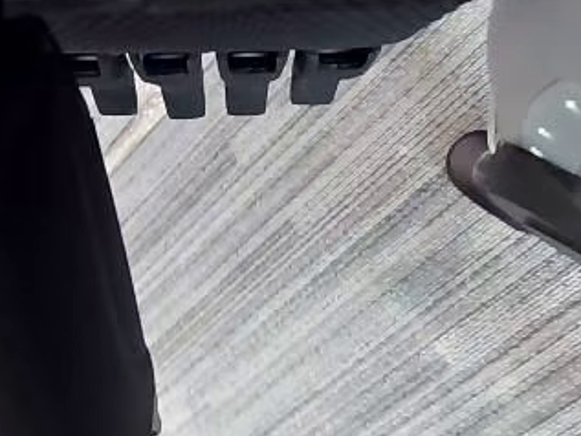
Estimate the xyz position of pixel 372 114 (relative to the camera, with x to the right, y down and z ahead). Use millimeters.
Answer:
(82, -105, 572)

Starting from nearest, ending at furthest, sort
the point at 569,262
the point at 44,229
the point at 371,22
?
the point at 44,229 < the point at 371,22 < the point at 569,262

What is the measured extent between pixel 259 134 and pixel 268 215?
8.9 cm

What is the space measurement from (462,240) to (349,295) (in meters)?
0.119

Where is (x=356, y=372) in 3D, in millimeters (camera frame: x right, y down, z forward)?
(64, 154, 585)

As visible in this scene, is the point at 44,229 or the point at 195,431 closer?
the point at 44,229

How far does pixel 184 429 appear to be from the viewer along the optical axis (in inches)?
24.69

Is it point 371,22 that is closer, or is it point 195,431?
point 371,22

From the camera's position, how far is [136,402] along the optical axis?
0.229 ft

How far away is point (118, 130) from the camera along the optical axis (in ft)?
2.116

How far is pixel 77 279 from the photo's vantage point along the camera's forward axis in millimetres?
58

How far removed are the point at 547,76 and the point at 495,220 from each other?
0.312m

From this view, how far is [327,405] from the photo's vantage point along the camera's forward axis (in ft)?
1.946

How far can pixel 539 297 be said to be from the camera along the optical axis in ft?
1.831

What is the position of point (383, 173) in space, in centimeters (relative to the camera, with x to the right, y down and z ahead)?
(9.1, -4.6, 57.1)

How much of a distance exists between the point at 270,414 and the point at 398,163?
294 mm

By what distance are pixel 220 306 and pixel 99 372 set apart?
1.836 ft

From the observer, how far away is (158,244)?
2.068 feet

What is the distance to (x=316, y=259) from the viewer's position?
58.7cm

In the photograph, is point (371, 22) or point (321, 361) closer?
point (371, 22)

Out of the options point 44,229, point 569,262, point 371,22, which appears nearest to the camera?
point 44,229

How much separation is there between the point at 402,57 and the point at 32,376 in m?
0.558

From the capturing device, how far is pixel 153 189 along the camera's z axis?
632 mm
